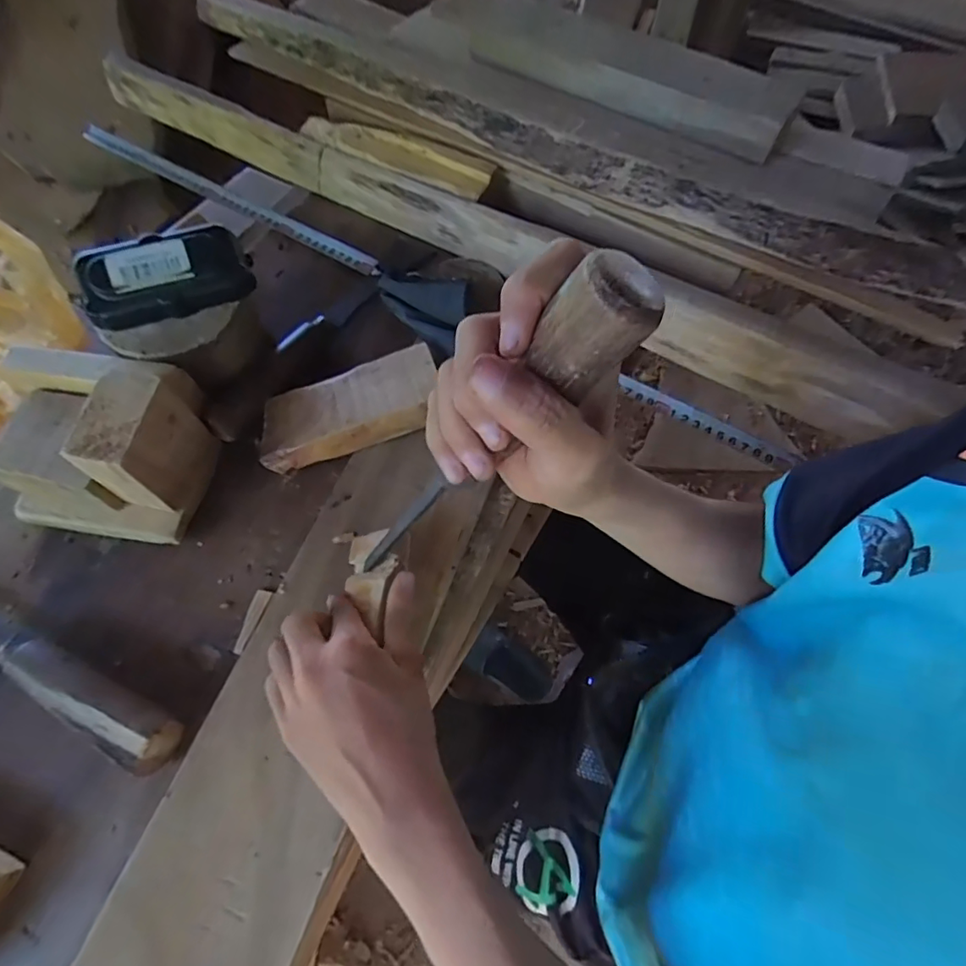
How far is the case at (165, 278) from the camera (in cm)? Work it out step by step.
Endpoints: (80, 296), (247, 261)
Physical size ~ 11.7 cm
Size in the image = sqrt((247 - 80)**2 + (296 - 261)**2) = 171 px
Focal length ~ 540 px
Distance = focal length * physical size / size in the image = 540 * 11.7 / 171 = 36.9 cm
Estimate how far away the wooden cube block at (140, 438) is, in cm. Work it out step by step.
Endpoints: (81, 408), (213, 474)
Physical size ~ 9.7 cm
Size in the image = sqrt((213 - 81)**2 + (474 - 408)**2) = 148 px
Distance = focal length * physical size / size in the image = 540 * 9.7 / 148 = 35.4 cm
